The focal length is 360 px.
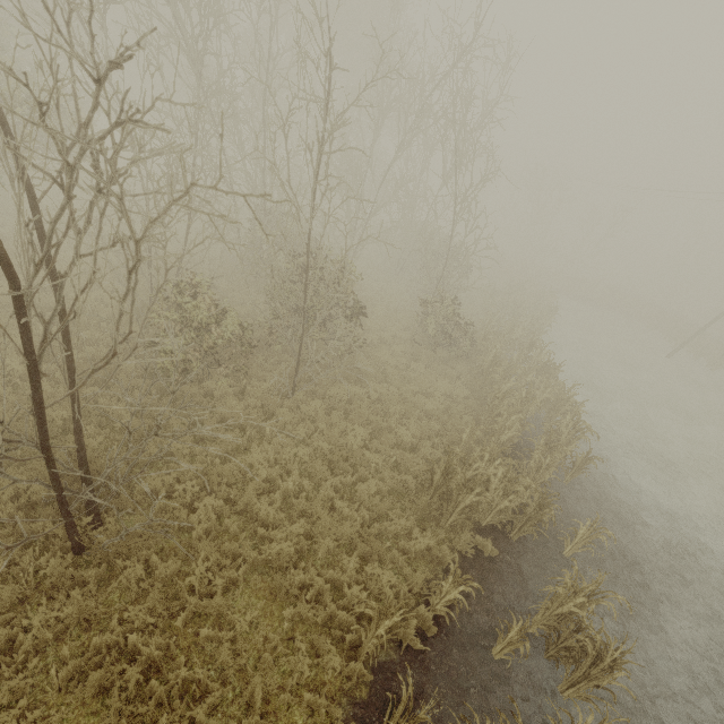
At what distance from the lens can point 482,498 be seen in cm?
762

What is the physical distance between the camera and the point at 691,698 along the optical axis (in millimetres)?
6789

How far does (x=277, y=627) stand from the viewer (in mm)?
5828

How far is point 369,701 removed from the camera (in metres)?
5.36

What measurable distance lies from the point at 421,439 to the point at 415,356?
4.88 metres

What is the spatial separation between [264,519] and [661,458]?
15.4 meters

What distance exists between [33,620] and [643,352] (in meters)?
33.8

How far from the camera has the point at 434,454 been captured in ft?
33.8

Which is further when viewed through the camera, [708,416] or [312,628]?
[708,416]

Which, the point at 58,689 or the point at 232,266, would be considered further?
the point at 232,266

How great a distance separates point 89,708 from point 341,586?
3.67m

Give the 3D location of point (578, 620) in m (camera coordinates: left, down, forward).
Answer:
(-3.75, 4.47, 6.27)

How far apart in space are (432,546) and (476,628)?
151 centimetres

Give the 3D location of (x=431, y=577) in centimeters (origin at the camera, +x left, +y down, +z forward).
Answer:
(-138, 429, 720)

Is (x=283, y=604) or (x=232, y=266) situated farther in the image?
(x=232, y=266)

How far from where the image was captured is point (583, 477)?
11562 mm

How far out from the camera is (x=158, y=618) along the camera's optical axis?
518 cm

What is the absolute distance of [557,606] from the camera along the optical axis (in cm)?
652

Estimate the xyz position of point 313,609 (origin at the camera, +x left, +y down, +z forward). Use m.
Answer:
(0.81, 4.14, 6.07)

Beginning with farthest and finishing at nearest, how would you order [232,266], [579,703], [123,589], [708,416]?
[708,416] → [232,266] → [579,703] → [123,589]

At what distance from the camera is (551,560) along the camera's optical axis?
8477mm

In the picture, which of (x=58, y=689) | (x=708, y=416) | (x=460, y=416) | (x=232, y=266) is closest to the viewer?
(x=58, y=689)

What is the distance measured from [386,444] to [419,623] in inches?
165
